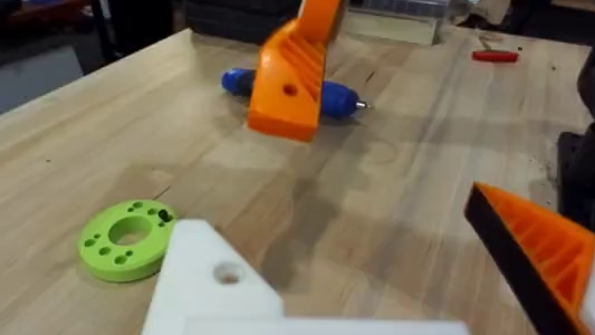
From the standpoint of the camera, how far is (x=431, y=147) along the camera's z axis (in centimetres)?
52.2

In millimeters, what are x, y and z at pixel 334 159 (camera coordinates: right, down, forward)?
(45, -10, 499)

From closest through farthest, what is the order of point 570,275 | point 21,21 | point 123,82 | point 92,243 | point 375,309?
point 570,275, point 375,309, point 92,243, point 123,82, point 21,21

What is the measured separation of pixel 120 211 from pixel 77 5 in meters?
1.357

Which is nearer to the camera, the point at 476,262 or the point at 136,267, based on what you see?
the point at 136,267

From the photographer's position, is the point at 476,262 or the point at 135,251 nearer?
the point at 135,251

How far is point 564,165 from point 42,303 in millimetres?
547

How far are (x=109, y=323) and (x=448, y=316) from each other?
0.269 metres

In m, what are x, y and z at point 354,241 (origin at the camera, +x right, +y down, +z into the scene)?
(0.054, 0.071, 0.390)

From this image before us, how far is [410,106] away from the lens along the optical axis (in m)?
0.608

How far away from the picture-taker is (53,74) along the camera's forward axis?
1464mm

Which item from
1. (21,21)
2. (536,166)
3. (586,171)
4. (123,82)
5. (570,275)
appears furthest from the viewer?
(21,21)

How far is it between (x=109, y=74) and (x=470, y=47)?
667 mm

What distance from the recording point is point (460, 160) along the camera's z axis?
0.503 meters

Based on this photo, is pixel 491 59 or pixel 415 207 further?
pixel 491 59

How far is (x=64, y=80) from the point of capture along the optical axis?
1497mm

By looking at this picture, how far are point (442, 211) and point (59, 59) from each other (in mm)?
1529

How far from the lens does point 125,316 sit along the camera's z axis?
12.52 inches

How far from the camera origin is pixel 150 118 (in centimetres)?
56.6

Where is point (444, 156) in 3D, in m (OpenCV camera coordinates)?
(0.181, -0.013, 0.507)

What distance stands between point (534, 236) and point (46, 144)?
549 millimetres

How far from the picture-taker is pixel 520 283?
139mm

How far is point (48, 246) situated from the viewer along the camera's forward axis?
1.229 feet
